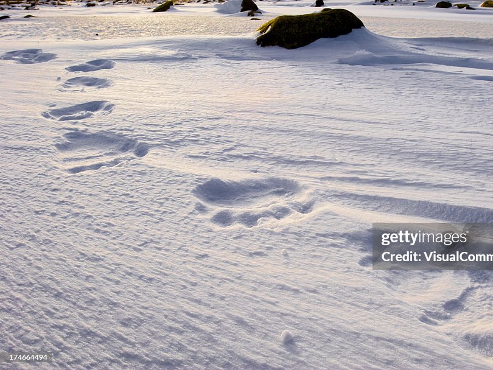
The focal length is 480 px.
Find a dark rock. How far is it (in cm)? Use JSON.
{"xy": [307, 28], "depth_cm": 304.5}
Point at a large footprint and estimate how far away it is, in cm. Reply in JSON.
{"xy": [252, 200], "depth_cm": 120.6}
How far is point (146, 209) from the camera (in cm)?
114.8
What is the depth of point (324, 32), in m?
3.061
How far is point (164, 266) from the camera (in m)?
0.981
